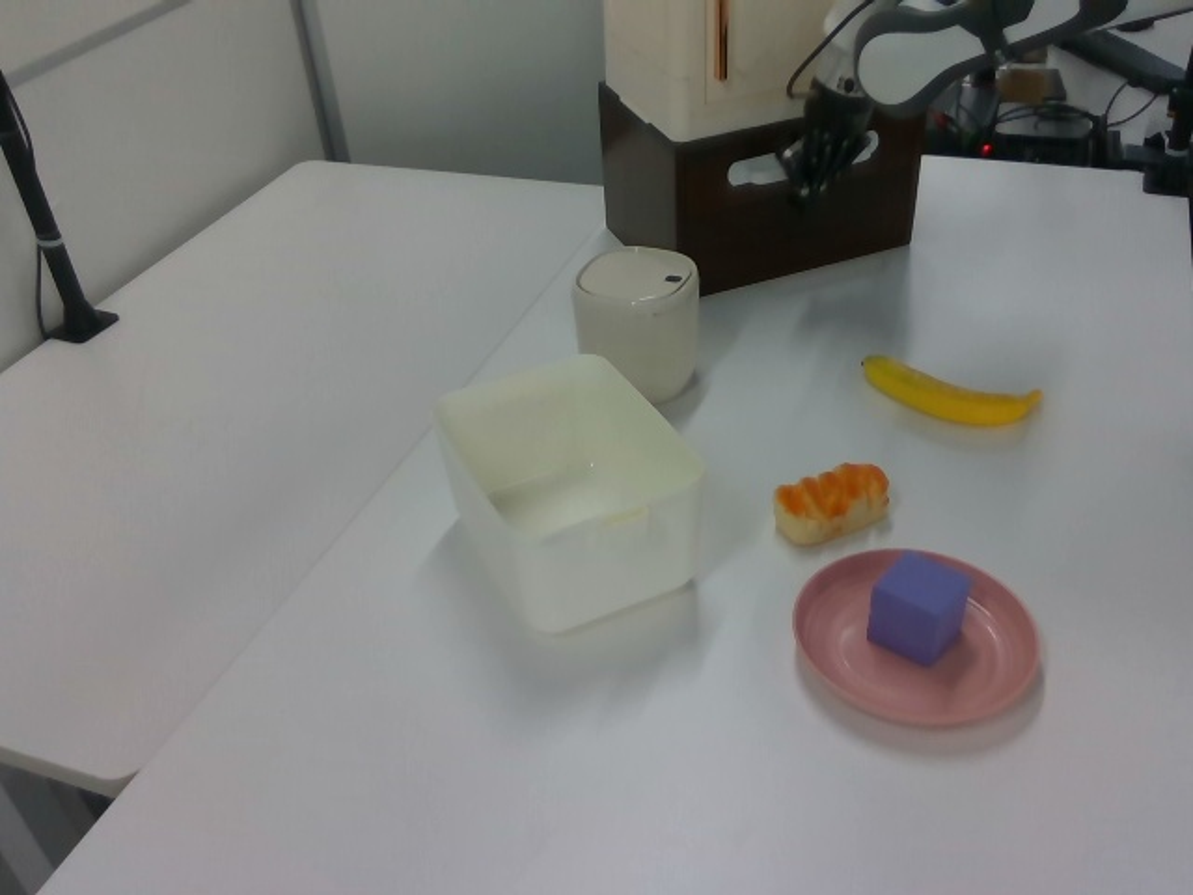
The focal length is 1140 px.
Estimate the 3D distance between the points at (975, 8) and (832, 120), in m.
0.267
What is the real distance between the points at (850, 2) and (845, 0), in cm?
0.8
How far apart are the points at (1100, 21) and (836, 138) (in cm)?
38.4
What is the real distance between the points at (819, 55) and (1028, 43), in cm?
27.6
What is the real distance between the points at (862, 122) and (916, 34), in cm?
22.4
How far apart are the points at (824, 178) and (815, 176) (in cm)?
1.9
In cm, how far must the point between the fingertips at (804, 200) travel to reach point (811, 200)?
1.1
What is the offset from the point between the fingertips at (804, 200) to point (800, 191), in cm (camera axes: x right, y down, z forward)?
-0.9, -0.6, -2.3
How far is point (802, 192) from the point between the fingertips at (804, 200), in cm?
2.6
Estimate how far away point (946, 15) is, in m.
1.027
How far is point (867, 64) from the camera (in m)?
1.081
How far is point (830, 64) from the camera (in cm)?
121.1
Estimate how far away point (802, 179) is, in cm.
133.7
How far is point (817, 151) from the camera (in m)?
1.312
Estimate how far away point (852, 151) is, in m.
1.348
